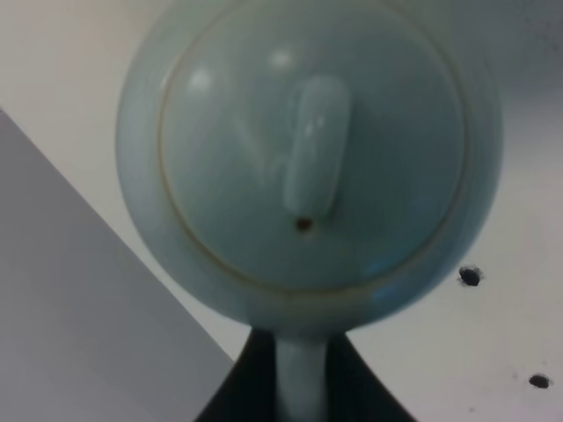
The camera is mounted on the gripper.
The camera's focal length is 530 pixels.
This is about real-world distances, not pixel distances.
[INFO] d(the point at 467,259, the point at 47,34): 20 centimeters.
[INFO] the point at 531,260 vs the point at 520,340 farther: The point at 520,340.
[INFO] direct distance the point at 482,396–the point at 116,102: 23 centimeters.
